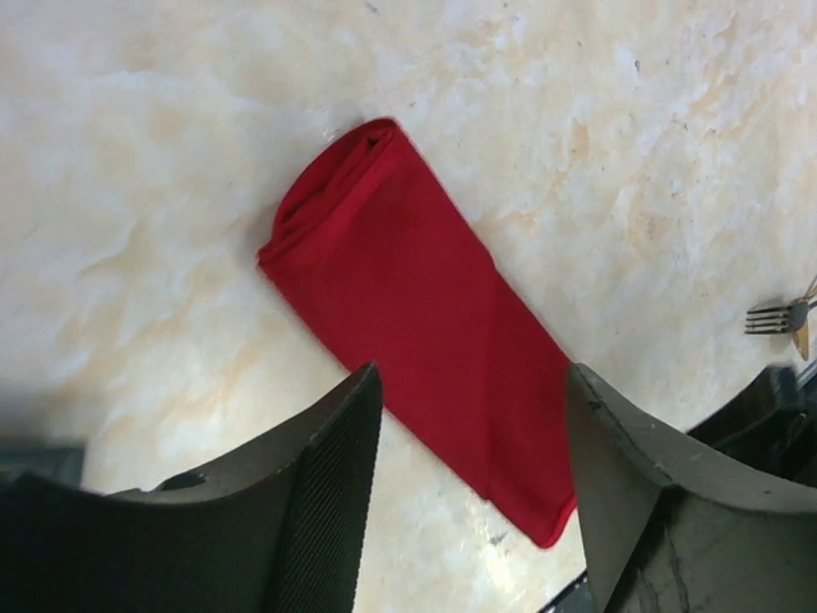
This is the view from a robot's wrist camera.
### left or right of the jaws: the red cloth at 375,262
left

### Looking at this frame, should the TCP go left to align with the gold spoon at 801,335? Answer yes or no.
no

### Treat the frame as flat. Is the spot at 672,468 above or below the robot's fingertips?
below

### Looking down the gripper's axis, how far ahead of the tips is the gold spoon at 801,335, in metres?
0.193 m

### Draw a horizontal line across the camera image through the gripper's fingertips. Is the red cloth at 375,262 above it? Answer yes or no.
yes

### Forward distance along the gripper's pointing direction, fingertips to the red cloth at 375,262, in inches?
3.4 in

